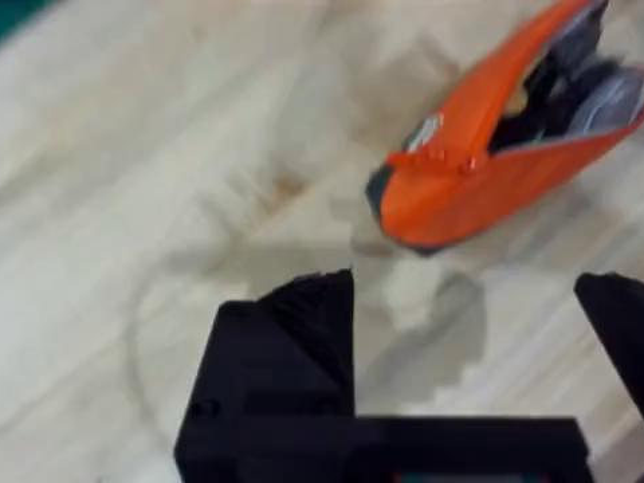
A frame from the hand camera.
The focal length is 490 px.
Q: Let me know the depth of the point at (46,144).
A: approx. 37.6 cm
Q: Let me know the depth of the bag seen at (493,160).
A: approx. 30.2 cm
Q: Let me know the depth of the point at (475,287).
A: approx. 39.6 cm
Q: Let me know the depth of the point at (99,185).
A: approx. 37.7 cm
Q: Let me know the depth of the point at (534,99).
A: approx. 37.2 cm
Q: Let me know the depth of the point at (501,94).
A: approx. 30.6 cm
